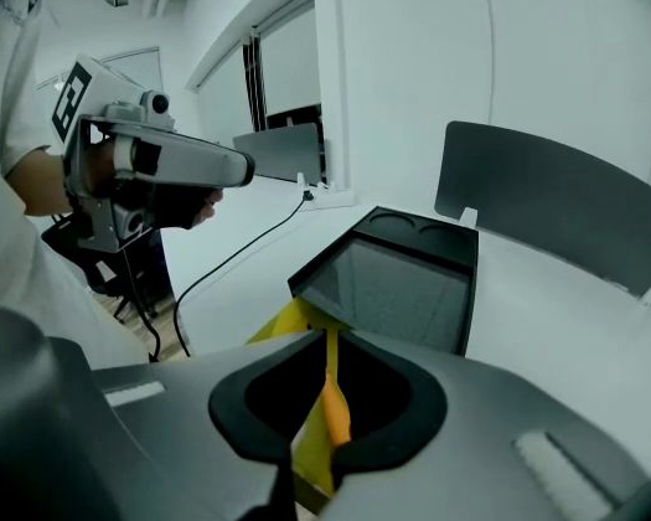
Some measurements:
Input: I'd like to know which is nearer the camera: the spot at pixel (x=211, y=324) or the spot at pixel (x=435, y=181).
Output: It's the spot at pixel (x=211, y=324).
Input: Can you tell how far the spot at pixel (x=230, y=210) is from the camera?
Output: It's roughly 647 mm from the lens.
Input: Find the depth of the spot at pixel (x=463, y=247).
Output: The camera is 245 mm from the spot at pixel (x=463, y=247).
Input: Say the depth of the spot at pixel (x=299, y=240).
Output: 445 mm, roughly.
